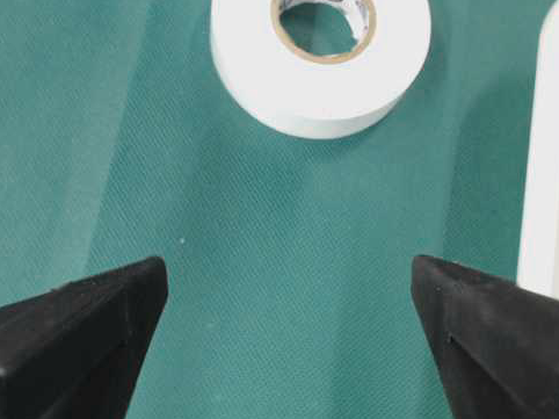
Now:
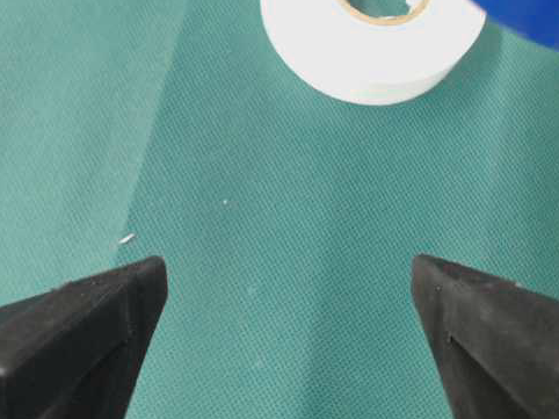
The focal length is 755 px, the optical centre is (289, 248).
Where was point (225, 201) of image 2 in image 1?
[182, 240]
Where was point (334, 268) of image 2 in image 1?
[291, 300]
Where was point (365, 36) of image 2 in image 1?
[311, 74]
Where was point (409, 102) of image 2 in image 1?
[359, 135]
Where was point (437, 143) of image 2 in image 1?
[388, 173]
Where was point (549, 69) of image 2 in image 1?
[495, 94]
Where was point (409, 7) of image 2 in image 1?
[356, 42]
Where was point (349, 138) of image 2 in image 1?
[302, 172]
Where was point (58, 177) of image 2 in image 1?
[19, 224]
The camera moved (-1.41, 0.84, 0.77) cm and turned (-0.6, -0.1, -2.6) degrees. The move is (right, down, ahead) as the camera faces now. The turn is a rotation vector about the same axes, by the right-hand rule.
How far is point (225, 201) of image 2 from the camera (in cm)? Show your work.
Match in image 1: (182, 240)
Lens distortion: small
Without the rotation = (182, 240) rotated by (0.6, 0.1, 2.6) degrees = (184, 227)
Parallax in x = 184 − 225 = -41 px
Pixels from centre = 184 − 289 = -105 px
Depth = (focal length × move right − pixels from centre × move ahead) ÷ parallax = (755 × (-1.41) − (-105) × 0.77) ÷ (-41) = (-1064.55 − (-80.85)) ÷ (-41) = -983.7 ÷ (-41) = 24.0 cm
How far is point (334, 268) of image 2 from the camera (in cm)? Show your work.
Match in image 1: (291, 300)
Lens distortion: small
Without the rotation = (291, 300) rotated by (0.6, 0.1, 2.6) degrees = (290, 292)
Parallax in x = 290 − 334 = -44 px
Pixels from centre = 290 − 289 = 1 px
Depth = (focal length × move right − pixels from centre × move ahead) ÷ parallax = (755 × (-1.41) − 1 × 0.77) ÷ (-44) = (-1064.55 − 0.77) ÷ (-44) = -1065.32 ÷ (-44) = 24.2 cm
